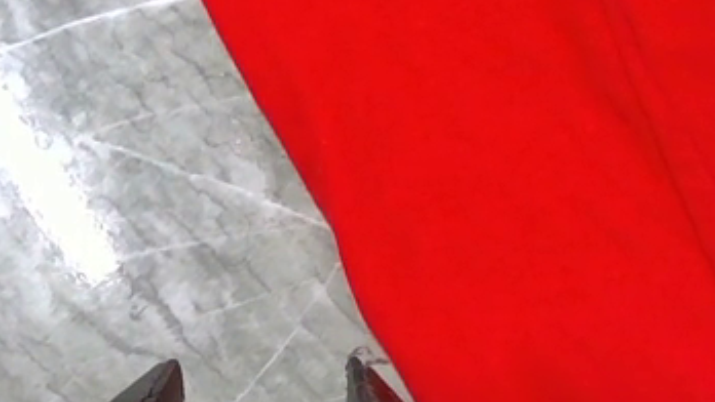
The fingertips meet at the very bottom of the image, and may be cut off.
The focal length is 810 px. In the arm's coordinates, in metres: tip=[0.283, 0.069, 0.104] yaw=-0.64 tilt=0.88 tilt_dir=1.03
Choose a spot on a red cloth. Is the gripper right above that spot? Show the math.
Red cloth: pixel (586, 58)
Going straight down, the gripper lands at: (314, 347)
Error right in the picture ≈ 0.077 m
Error up in the picture ≈ 0.084 m
Picture right, in the arm's axes = (cos(yaw), sin(yaw)) = (cos(-0.64), sin(-0.64)) = (0.802, -0.597)
Picture up, in the arm's axes = (-sin(yaw), cos(yaw)) = (0.597, 0.802)
Move = error right · picture right + error up · picture up = 0.077 · (0.802, -0.597) + 0.084 · (0.597, 0.802) = (0.112, 0.021) m
Goal = tip + move = (0.283, 0.069) + (0.112, 0.021) = (0.395, 0.090) m
Length of the move = √(0.112² + 0.021²) = 0.114 m
Lined up (within 0.02 m)? 0.114 ≥ 0.02, so no
